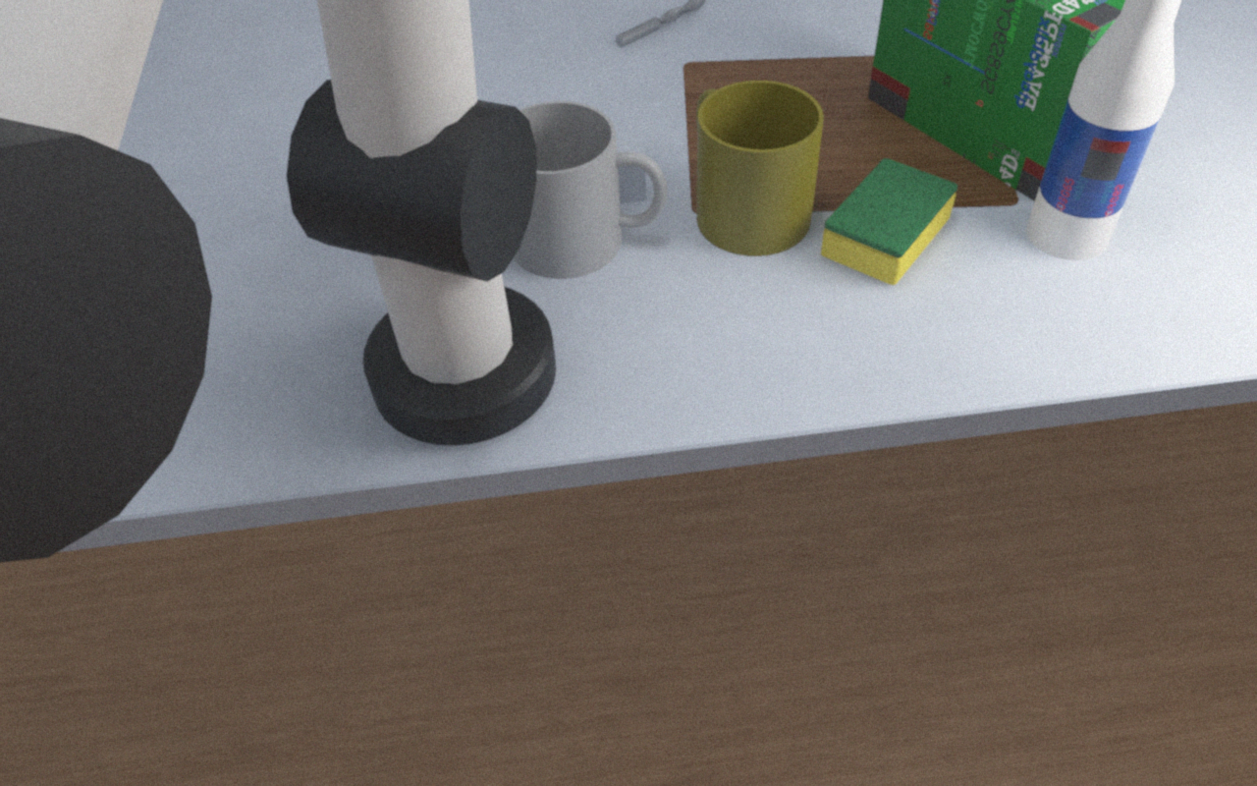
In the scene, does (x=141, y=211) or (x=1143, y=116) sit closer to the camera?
(x=141, y=211)

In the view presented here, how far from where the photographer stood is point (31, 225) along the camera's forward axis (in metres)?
0.213

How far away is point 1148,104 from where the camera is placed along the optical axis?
2.178 feet

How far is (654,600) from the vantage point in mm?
1480

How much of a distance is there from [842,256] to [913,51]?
0.210 m

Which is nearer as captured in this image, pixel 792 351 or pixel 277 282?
pixel 792 351

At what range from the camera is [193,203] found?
2.798ft

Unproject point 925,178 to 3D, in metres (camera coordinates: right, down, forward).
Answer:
(0.228, -0.165, 0.782)

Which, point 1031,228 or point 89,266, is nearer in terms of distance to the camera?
point 89,266

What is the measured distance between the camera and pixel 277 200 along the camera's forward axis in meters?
0.851

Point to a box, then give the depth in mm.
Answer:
[987, 75], 789 mm

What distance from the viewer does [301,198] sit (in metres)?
0.558

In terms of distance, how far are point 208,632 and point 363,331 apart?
36.48 inches

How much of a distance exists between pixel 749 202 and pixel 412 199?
29.3 centimetres

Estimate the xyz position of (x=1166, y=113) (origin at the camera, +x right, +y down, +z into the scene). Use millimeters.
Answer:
(466, -242, 882)

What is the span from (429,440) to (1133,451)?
1.339 metres

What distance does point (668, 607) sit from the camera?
147.1 cm

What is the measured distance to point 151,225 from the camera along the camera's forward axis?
245 millimetres
